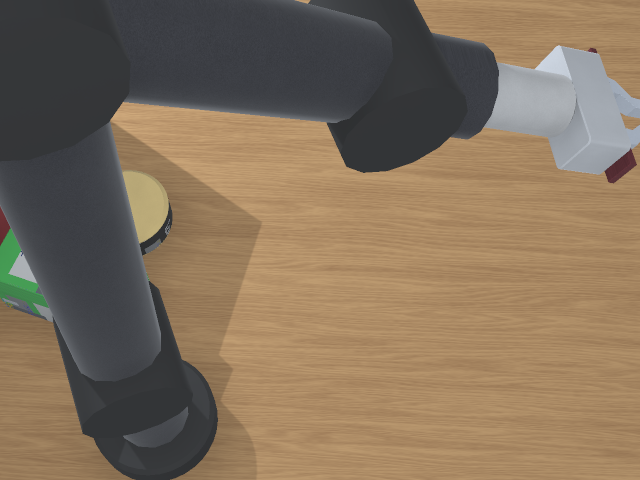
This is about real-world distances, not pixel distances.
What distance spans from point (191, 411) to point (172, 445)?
0.03m

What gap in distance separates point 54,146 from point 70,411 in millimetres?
538

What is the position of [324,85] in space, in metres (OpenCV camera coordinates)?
(0.002, -0.082, 0.511)

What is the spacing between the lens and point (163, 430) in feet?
2.62

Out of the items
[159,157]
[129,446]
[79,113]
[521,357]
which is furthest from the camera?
[159,157]

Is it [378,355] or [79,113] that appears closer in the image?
[79,113]

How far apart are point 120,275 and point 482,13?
67.1 cm

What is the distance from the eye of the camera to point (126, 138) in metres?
1.01

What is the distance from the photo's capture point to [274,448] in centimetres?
86.3

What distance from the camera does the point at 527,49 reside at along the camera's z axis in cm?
106.0

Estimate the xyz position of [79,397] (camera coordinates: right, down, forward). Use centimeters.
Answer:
(-17.1, 11.2, 68.3)

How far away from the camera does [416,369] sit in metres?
0.90

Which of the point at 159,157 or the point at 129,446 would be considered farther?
the point at 159,157

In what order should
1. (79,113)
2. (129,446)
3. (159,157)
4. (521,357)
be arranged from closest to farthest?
1. (79,113)
2. (129,446)
3. (521,357)
4. (159,157)

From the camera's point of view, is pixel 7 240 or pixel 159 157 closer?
pixel 7 240

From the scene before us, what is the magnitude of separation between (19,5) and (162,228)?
61.2 centimetres

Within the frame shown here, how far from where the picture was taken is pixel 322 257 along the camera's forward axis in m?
0.95

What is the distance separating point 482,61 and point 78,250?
0.28 m

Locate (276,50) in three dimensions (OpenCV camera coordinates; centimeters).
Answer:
(-2.1, -9.3, 47.0)

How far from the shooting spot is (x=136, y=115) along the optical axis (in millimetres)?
1024

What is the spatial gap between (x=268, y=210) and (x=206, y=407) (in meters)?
0.22

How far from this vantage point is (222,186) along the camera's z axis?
0.98m

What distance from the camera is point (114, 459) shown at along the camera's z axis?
2.706ft
